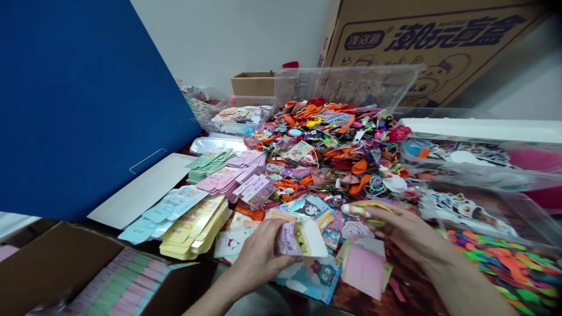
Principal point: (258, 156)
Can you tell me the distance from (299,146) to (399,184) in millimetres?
312

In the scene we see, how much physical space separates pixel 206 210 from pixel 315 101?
63.4cm

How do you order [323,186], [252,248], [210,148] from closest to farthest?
1. [252,248]
2. [323,186]
3. [210,148]

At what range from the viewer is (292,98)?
710 mm

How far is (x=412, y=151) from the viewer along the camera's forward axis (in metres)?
0.42

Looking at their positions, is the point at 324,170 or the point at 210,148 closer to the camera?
the point at 324,170

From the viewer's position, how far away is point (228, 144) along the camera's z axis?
598mm

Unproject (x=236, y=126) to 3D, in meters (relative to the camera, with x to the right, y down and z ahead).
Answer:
(-0.098, -0.183, 0.630)

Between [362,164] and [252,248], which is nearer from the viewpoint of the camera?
[252,248]

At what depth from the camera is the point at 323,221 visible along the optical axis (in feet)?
1.11

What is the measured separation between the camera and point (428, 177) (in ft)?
1.35

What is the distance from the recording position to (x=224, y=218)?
0.37 meters

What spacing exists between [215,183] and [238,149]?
25.3cm

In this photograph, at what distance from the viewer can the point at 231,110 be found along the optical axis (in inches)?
31.07

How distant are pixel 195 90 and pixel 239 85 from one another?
42.2 cm

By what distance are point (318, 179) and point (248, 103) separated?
795 mm

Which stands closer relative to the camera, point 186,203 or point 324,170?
point 186,203

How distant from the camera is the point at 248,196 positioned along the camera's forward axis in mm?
344

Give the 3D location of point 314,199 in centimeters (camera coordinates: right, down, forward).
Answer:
(15.6, 15.4, 37.6)

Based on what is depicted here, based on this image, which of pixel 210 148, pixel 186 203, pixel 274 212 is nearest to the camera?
pixel 186 203

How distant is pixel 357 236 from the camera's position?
315 mm

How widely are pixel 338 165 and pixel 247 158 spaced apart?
0.990 feet

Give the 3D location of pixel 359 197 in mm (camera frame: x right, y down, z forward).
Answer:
(304, 161, 414)
